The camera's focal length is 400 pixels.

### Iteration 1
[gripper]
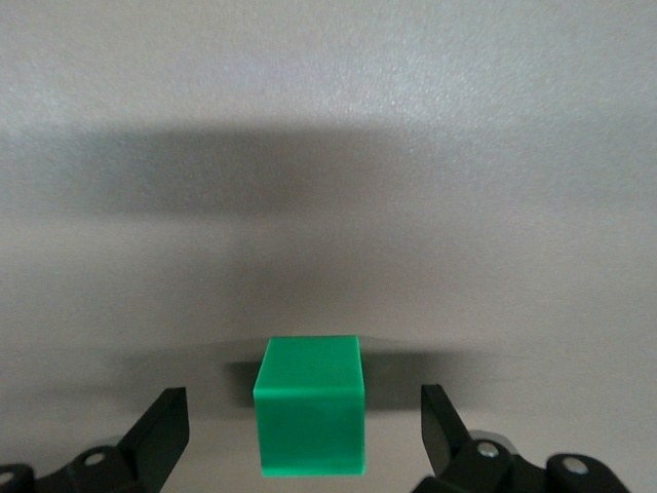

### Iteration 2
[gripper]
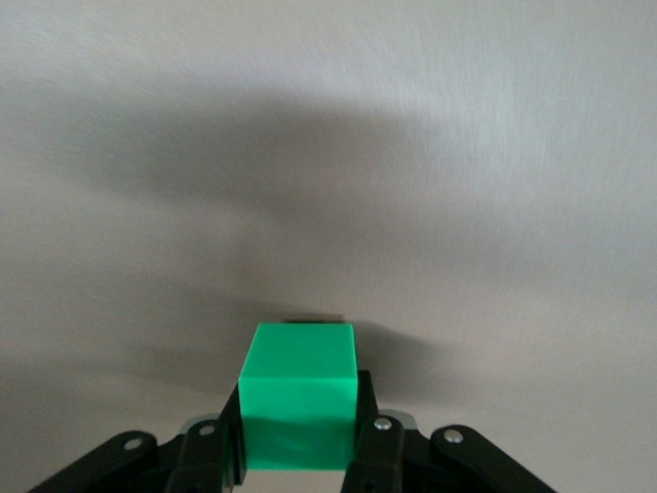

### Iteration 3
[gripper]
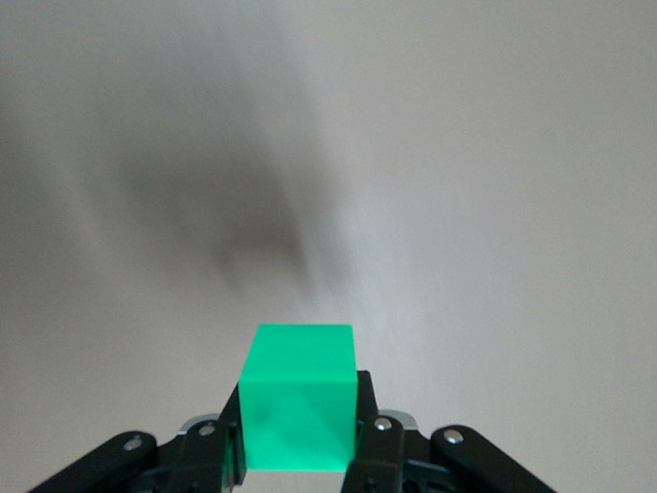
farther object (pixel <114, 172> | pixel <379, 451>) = Pixel <114, 172>.
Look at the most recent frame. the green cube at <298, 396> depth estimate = 0.120 meters.
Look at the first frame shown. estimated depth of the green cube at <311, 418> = 0.128 meters.
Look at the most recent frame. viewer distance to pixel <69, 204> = 0.239 meters.
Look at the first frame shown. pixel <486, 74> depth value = 0.123 meters.
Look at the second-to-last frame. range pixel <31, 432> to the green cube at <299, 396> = 0.142 meters.
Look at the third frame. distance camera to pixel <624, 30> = 0.249 meters.
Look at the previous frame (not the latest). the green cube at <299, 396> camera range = 0.120 meters.
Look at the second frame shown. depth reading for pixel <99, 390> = 0.168 meters.
